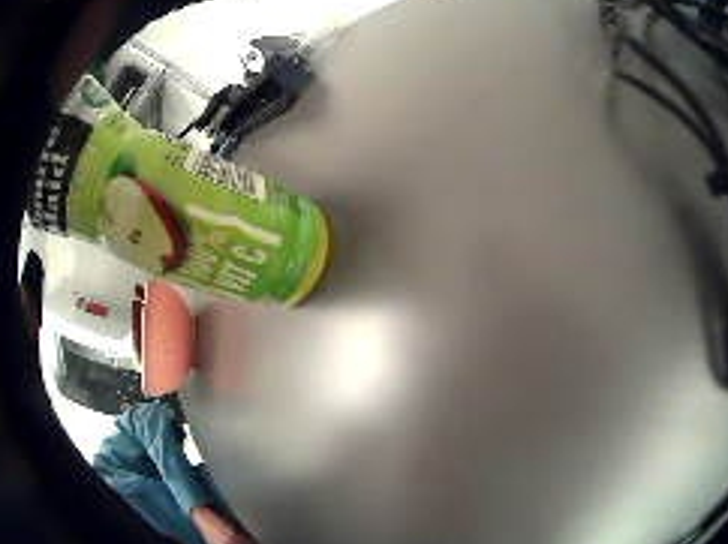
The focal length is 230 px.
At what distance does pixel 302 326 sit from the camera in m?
0.139

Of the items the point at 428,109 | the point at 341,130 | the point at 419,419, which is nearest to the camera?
the point at 419,419

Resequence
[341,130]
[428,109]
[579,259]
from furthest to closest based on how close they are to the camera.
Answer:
[341,130]
[428,109]
[579,259]

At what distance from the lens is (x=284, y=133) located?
23.4 cm

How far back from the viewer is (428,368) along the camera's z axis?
0.275ft

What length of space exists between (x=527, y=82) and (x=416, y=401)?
0.161 metres

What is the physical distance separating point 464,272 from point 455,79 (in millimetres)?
118

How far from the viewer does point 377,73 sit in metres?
0.153

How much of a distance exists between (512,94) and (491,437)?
153 mm

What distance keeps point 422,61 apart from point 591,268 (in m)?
0.175

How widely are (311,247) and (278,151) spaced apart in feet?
0.569

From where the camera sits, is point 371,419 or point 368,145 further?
point 368,145

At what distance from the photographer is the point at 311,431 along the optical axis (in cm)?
12.0

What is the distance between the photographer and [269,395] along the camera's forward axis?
0.154 metres

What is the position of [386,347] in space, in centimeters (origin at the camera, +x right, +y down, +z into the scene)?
(0.9, 3.3, 9.9)

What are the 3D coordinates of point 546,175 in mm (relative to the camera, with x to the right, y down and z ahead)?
(68, -37, 64)

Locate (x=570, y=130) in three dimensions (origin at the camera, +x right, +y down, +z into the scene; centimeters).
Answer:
(8.1, -5.8, 5.6)

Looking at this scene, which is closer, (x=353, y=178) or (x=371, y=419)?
(x=371, y=419)

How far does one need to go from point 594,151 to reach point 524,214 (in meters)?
0.041

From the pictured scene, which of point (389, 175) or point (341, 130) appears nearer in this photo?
point (389, 175)

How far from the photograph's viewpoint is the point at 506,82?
0.255ft

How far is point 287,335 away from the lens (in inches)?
5.84

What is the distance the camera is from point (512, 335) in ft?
0.213
